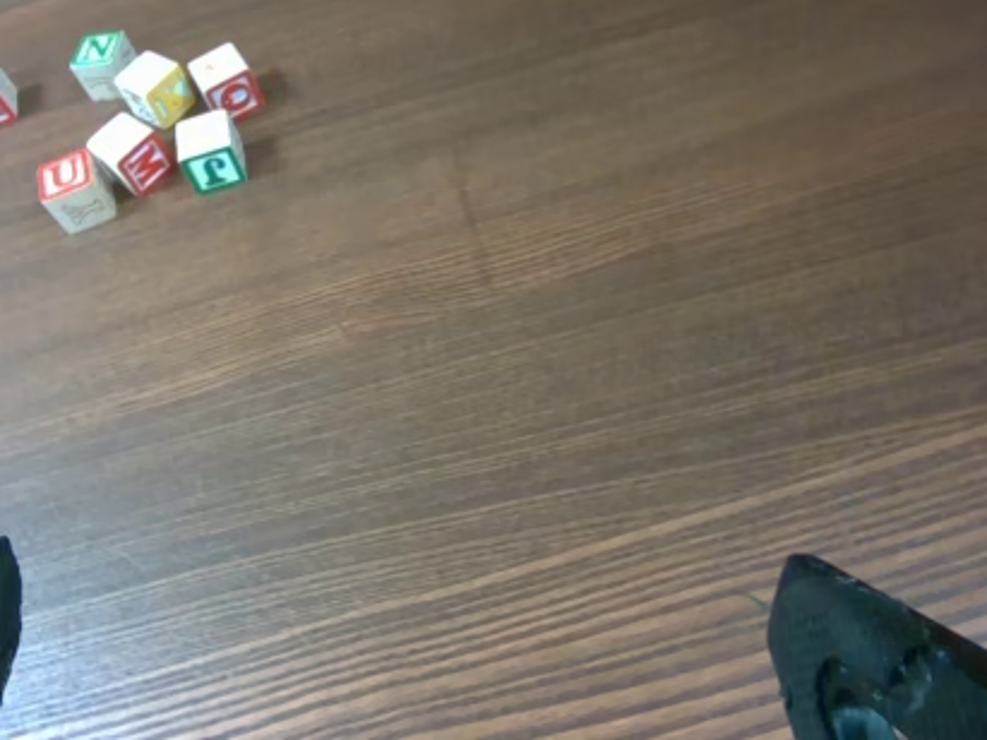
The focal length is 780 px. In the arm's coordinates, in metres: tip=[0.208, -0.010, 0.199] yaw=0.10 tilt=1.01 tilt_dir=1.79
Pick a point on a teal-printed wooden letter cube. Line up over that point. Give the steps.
Teal-printed wooden letter cube: pixel (207, 140)
Going straight down, the gripper lands at: (508, 727)
Gap right in the image ≈ -0.139 m
Gap up in the image ≈ 0.279 m
Image right, in the arm's axes = (cos(yaw), sin(yaw)) = (cos(0.10), sin(0.10)) = (0.995, 0.100)
Image up, in the arm's axes = (-sin(yaw), cos(yaw)) = (-0.100, 0.995)
Move = gap right × image right + gap up × image up = -0.139 × (0.995, 0.100) + 0.279 × (-0.100, 0.995) = (-0.166, 0.264) m
Goal = tip + move = (0.208, -0.010) + (-0.166, 0.264) = (0.042, 0.254) m
Distance to move = √((-0.166)² + 0.264²) = 0.312 m
Lined up to begin with (within 0.02 m)? 0.312 ≥ 0.02, so no
